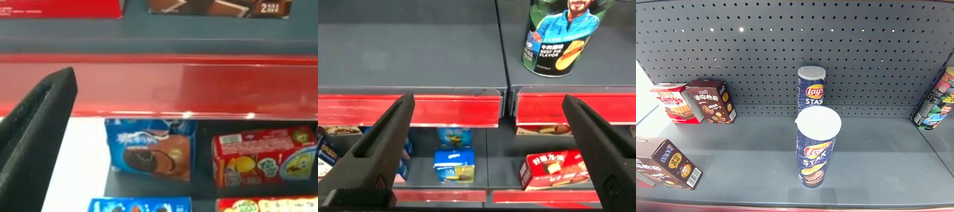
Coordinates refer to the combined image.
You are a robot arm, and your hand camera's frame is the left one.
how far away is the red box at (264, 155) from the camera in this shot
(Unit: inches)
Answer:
20.9
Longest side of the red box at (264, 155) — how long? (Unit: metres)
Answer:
0.145
